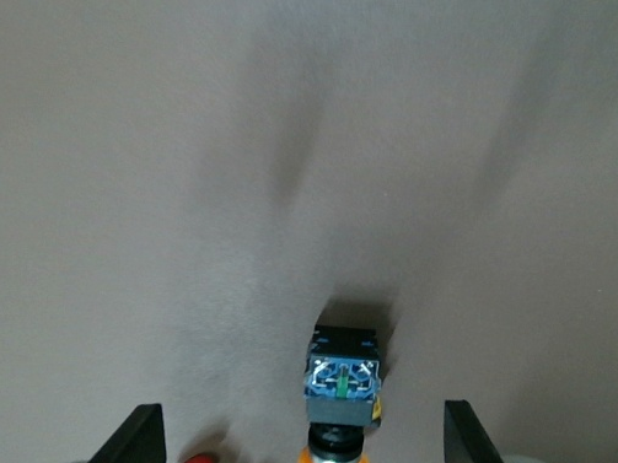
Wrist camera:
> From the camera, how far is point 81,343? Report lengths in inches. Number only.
10.4
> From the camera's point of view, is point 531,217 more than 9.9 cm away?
Yes
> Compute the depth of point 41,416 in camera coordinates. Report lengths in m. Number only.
0.284
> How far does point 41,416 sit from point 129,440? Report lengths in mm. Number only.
199
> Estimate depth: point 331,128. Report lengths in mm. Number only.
214
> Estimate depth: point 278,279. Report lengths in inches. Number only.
9.5
